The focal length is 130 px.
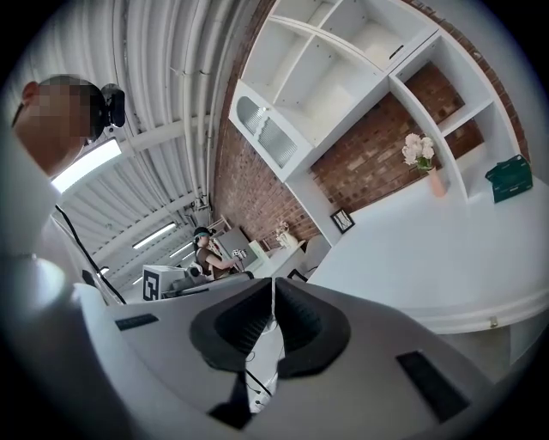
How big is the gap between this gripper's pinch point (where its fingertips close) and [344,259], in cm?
63.4

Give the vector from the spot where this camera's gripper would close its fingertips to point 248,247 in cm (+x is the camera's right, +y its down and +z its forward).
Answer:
(-52.4, 61.8, 254.0)

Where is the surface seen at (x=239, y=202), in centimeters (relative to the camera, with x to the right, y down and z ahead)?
(-57.9, -21.7, 217.0)

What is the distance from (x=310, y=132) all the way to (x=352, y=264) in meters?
0.66

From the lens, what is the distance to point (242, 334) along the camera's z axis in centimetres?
6.1

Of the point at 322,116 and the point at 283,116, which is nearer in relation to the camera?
the point at 283,116

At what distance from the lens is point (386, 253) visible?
16.41 inches

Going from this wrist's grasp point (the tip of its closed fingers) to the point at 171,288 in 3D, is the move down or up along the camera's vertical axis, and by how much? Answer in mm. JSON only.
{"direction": "down", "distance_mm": 51}

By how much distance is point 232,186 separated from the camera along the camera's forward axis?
6.817 ft

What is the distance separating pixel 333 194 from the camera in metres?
0.92

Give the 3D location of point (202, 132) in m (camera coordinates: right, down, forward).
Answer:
(-0.891, -1.023, 1.337)

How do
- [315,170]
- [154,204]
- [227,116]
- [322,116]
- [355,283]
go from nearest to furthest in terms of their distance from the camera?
[355,283] < [322,116] < [315,170] < [227,116] < [154,204]

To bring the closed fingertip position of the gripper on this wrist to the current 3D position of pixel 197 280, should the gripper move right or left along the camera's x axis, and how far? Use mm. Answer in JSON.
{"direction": "left", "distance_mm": 117}

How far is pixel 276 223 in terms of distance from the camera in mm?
1665

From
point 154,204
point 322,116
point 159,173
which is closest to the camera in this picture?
point 322,116

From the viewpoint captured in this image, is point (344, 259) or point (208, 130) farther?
point (208, 130)

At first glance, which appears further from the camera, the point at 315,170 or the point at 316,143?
the point at 315,170

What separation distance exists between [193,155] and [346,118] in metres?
1.92

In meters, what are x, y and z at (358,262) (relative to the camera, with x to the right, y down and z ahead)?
(0.380, 0.211, 0.498)

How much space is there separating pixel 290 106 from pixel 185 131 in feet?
4.27

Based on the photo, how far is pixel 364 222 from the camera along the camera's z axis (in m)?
0.74

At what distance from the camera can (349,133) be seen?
625 millimetres

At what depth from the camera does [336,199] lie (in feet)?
3.00

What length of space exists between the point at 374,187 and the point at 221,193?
262.8 cm

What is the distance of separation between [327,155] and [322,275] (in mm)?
743

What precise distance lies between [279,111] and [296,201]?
2.658ft

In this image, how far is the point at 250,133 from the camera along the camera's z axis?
74.6cm
